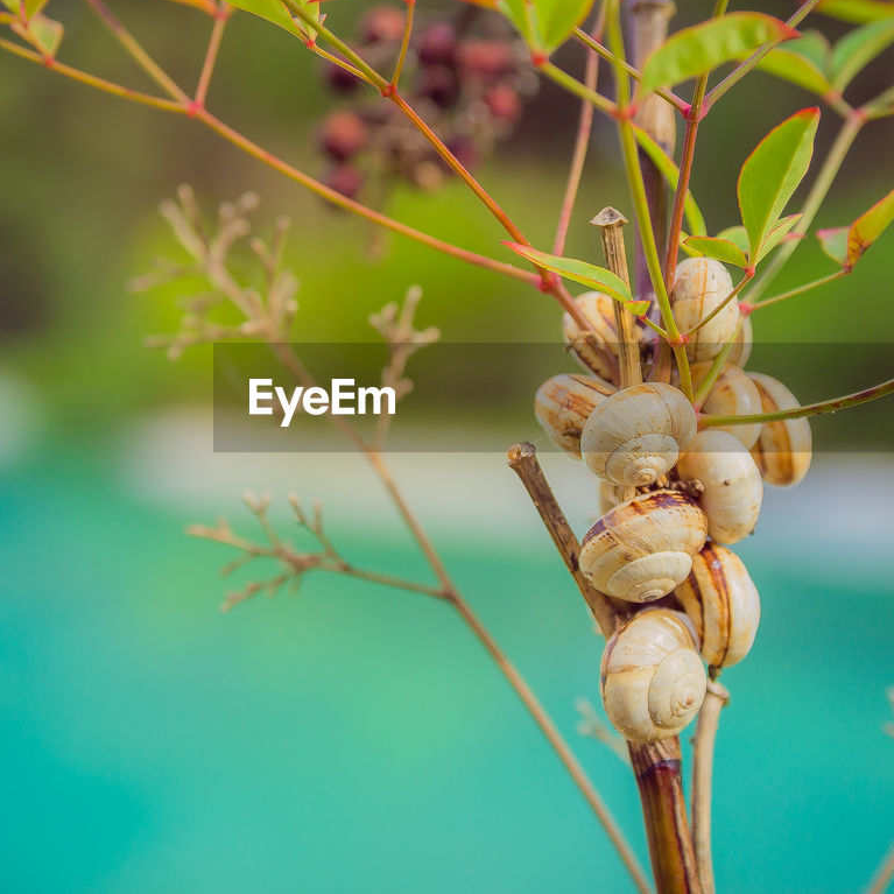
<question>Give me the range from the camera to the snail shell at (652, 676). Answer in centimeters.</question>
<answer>11.1 centimeters</answer>
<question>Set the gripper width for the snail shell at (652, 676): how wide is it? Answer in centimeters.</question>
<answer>1.4 centimeters</answer>
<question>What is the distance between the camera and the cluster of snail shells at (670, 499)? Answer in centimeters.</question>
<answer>11.4 centimeters</answer>
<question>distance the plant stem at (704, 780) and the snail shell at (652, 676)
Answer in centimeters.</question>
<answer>2.7 centimeters</answer>
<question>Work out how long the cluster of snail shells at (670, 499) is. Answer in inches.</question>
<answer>2.1 inches</answer>
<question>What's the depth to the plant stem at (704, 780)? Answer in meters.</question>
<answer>0.128 meters</answer>
